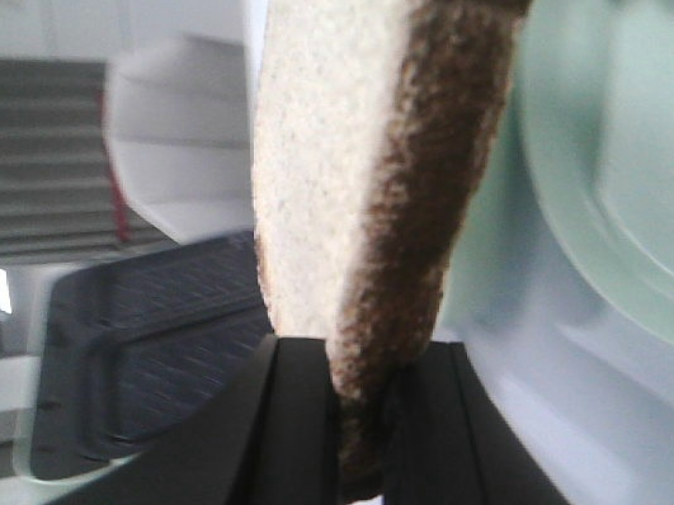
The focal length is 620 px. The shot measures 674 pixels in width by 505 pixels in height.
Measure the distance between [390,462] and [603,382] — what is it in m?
0.216

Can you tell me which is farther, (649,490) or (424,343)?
(649,490)

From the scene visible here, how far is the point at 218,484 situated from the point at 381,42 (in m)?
0.058

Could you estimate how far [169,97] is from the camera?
1.412m

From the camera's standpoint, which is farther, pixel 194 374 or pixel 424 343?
pixel 194 374

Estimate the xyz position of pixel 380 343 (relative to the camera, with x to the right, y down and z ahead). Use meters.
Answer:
(0.007, 0.014, 0.096)

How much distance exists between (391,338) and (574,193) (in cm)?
19.7

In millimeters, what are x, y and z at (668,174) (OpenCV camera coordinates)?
(122, -29, 225)

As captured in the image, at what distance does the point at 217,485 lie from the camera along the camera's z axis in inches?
2.78

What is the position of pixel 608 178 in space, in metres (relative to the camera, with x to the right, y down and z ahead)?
(0.112, -0.031, 0.252)

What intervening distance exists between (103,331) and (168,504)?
1.022ft

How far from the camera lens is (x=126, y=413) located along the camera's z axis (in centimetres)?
29.9

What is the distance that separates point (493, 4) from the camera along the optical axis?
2.88 inches

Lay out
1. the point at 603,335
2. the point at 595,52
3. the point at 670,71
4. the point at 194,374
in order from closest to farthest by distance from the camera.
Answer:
the point at 670,71 < the point at 595,52 < the point at 603,335 < the point at 194,374

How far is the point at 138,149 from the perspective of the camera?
1474 mm

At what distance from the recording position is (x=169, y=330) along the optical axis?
355 millimetres

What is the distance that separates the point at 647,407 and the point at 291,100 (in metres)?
0.204

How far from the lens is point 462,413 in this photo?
0.090 meters

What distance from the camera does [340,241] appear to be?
0.100 meters

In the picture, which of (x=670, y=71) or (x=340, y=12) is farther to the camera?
(x=670, y=71)

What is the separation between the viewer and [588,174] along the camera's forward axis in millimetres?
261

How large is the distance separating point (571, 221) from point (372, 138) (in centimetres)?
20.1

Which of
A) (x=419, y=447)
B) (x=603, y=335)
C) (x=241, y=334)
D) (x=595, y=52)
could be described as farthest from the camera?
(x=241, y=334)
